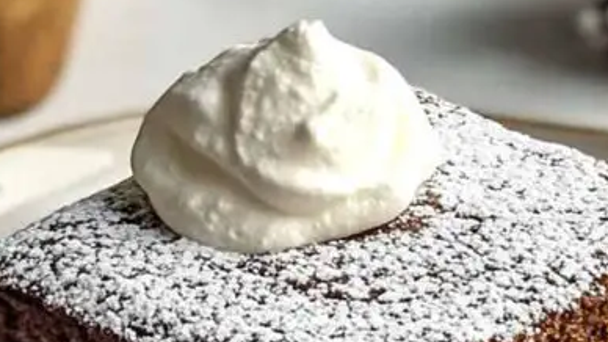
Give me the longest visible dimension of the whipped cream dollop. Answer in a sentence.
The maximum extent of the whipped cream dollop is roughly 3.7 cm.
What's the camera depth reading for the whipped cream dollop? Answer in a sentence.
The image puts the whipped cream dollop at a depth of 38.1 cm.
